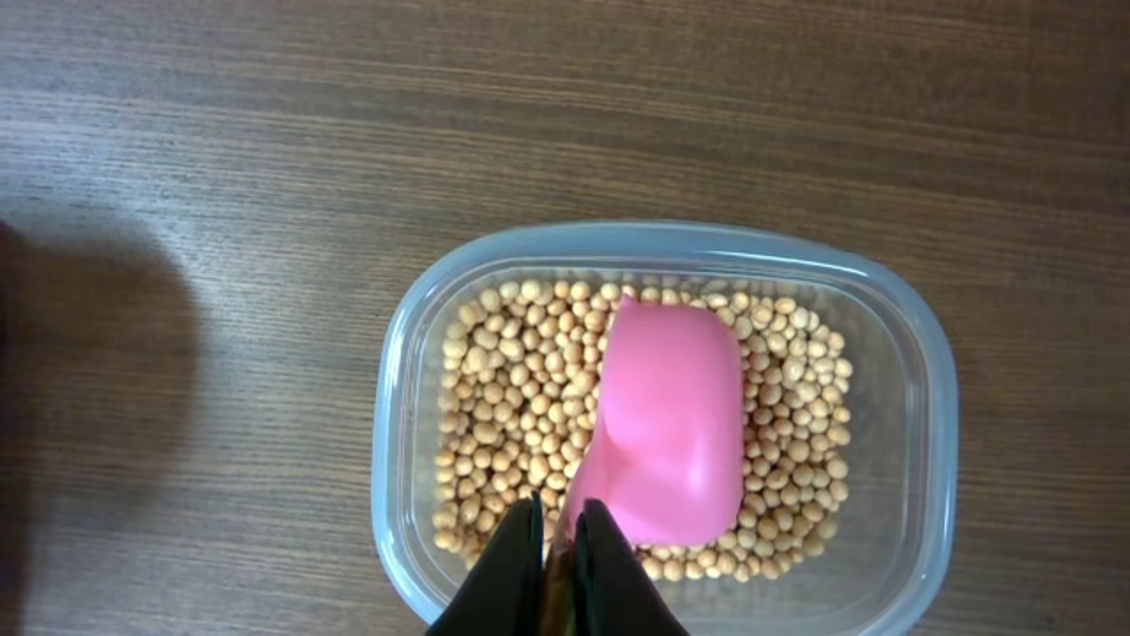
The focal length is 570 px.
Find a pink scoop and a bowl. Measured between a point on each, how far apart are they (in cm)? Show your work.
Pink scoop: pixel (661, 467), depth ≈ 15.6 cm
Bowl: pixel (860, 590), depth ≈ 16.6 cm
Offset across the image ≈ 7.2 cm
Depth offset = 16.6 - 15.6 = 1.0 cm
Straight-line distance = √(offset across the image² + depth offset²) = √(7.2² + 1.0²) = 7.3 cm
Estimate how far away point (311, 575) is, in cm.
22.2
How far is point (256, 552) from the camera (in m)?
0.222
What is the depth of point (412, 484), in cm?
16.1
